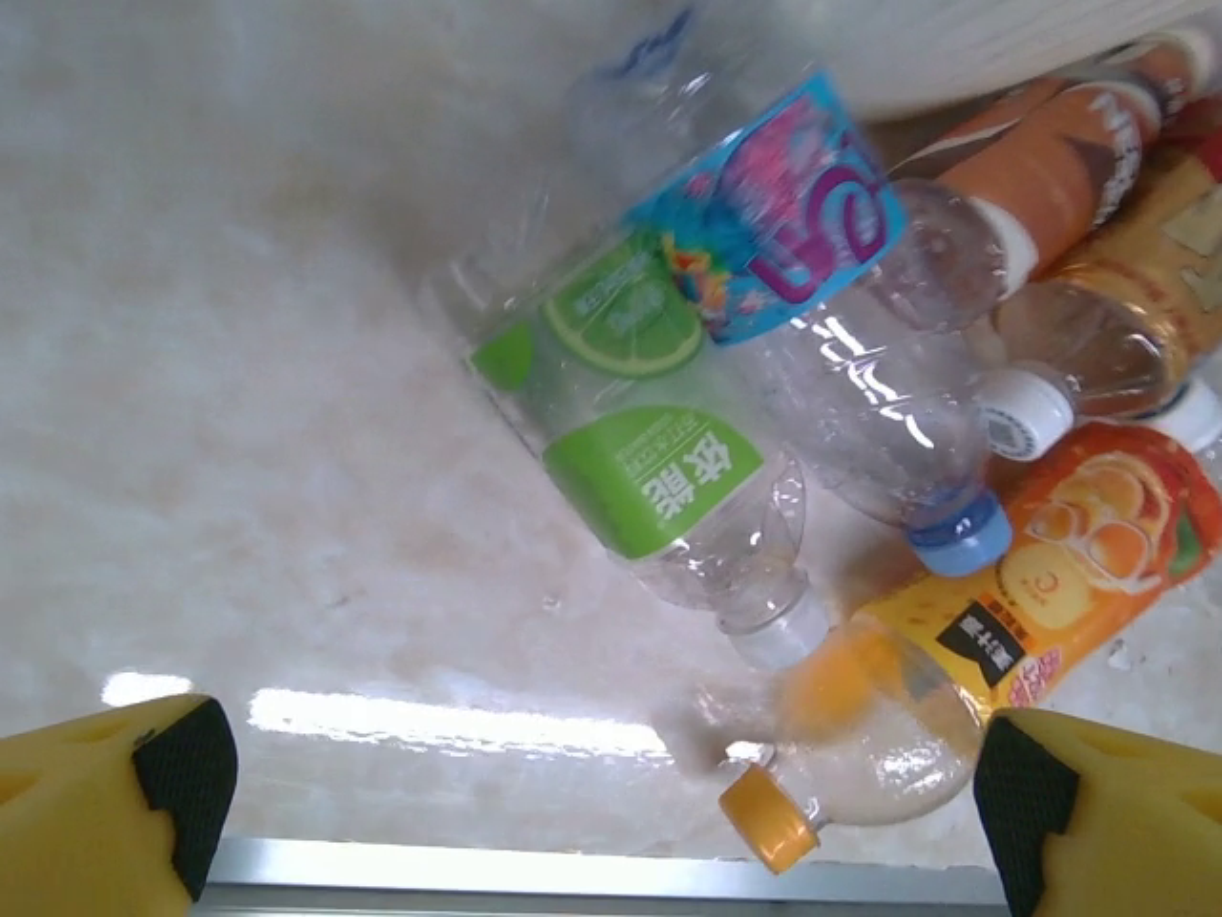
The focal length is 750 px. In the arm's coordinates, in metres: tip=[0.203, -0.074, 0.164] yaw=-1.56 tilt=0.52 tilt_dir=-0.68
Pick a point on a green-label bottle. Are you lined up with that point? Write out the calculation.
Green-label bottle: pixel (640, 449)
Where the gripper would land: (438, 542)
Error right in the image ≈ 0.044 m
Error up in the image ≈ 0.032 m
Image right, in the arm's axes = (cos(yaw), sin(yaw)) = (cos(-1.56), sin(-1.56)) = (0.011, -1.000)
Image up, in the arm's axes = (-sin(yaw), cos(yaw)) = (1.000, 0.011)
Move = error right × image right + error up × image up = 0.044 × (0.011, -1.000) + 0.032 × (1.000, 0.011) = (0.032, -0.044) m
New position = tip + move = (0.203, -0.074) + (0.032, -0.044) = (0.235, -0.118) m
Length of the move = √(0.032² + (-0.044)²) = 0.054 m
Lined up (within 0.02 m)? 0.054 ≥ 0.02, so no
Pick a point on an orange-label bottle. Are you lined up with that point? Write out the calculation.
Orange-label bottle: pixel (1032, 575)
Where the gripper would land: (438, 542)
Error right in the image ≈ 0.186 m
Error up in the image ≈ -0.012 m
Image right, in the arm's axes = (cos(yaw), sin(yaw)) = (cos(-1.56), sin(-1.56)) = (0.011, -1.000)
Image up, in the arm's axes = (-sin(yaw), cos(yaw)) = (1.000, 0.011)
Move = error right × image right + error up × image up = 0.186 × (0.011, -1.000) + (-0.012) × (1.000, 0.011) = (-0.010, -0.186) m
New position = tip + move = (0.203, -0.074) + (-0.010, -0.186) = (0.193, -0.260) m
Length of the move = √((-0.010)² + (-0.186)²) = 0.186 m
Lined up (within 0.02 m)? 0.186 ≥ 0.02, so no
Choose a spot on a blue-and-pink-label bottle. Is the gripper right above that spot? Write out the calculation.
Blue-and-pink-label bottle: pixel (764, 213)
Where the gripper would land: (438, 542)
Error right in the image ≈ 0.072 m
Error up in the image ≈ 0.091 m
Image right, in the arm's axes = (cos(yaw), sin(yaw)) = (cos(-1.56), sin(-1.56)) = (0.011, -1.000)
Image up, in the arm's axes = (-sin(yaw), cos(yaw)) = (1.000, 0.011)
Move = error right × image right + error up × image up = 0.072 × (0.011, -1.000) + 0.091 × (1.000, 0.011) = (0.092, -0.071) m
New position = tip + move = (0.203, -0.074) + (0.092, -0.071) = (0.295, -0.145) m
Length of the move = √(0.092² + (-0.071)²) = 0.116 m
Lined up (within 0.02 m)? 0.116 ≥ 0.02, so no
